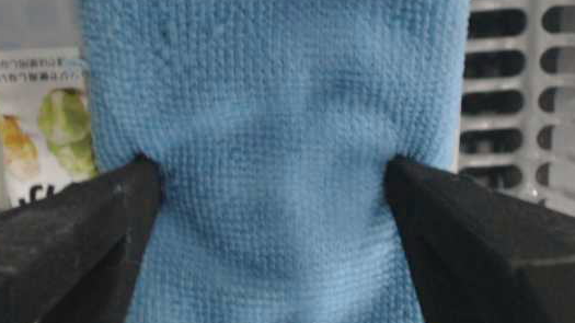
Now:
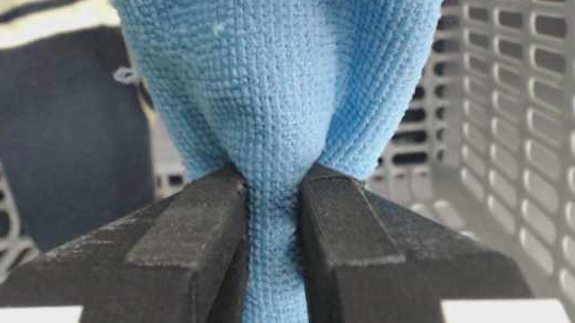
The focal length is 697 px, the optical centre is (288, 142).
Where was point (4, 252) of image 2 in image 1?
out of view
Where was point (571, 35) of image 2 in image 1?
out of view
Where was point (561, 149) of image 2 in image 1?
out of view
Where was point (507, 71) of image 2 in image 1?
out of view
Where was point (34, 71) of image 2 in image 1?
out of view
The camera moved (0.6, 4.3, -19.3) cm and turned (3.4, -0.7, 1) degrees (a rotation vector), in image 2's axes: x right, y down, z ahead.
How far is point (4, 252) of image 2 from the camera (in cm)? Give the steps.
In image 1: out of view, so can't triangulate
Estimated depth ≈ 45.8 cm
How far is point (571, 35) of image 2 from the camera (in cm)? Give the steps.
In image 1: out of view, so can't triangulate
Estimated depth ≈ 29.2 cm
